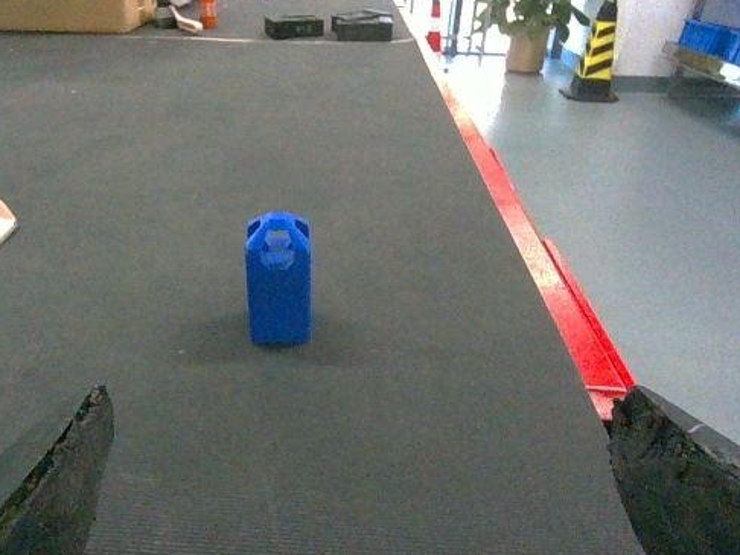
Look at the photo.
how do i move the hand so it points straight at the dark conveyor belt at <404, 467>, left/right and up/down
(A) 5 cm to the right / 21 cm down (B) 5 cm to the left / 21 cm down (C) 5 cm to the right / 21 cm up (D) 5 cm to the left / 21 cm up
A
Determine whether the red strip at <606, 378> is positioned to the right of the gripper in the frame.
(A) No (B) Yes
B
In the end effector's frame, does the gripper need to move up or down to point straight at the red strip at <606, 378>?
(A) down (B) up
A
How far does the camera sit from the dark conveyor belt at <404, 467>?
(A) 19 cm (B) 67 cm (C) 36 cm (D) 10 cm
C
